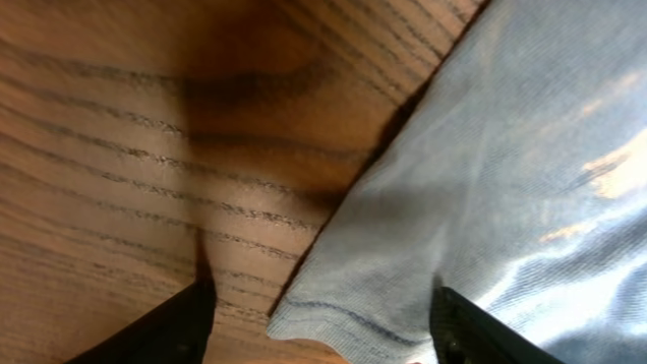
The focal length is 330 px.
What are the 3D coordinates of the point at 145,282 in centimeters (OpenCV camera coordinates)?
(-4.9, 2.8, 9.2)

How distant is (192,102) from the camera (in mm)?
68

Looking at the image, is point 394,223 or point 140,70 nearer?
point 140,70

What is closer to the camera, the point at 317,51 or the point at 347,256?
the point at 317,51

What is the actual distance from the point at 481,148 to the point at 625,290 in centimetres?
7.4

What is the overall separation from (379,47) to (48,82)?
66 millimetres

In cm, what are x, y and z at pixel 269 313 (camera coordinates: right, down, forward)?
(-1.7, 4.0, 10.0)

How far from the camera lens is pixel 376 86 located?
6.9 cm

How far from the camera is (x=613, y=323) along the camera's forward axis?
109 millimetres

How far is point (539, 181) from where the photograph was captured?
0.267ft

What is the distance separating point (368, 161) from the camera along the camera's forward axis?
7.7 centimetres

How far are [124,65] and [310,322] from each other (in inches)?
3.33

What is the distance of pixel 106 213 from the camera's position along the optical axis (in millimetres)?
80

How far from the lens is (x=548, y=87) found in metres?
0.07

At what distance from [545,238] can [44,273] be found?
13.7 cm

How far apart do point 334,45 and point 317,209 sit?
0.127 feet

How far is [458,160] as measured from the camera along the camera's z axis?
0.255 feet

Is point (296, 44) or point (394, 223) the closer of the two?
point (296, 44)

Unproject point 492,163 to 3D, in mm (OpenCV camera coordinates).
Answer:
(41, -5, 79)

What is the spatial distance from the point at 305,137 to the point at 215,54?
0.03 metres

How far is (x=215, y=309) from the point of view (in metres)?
0.10
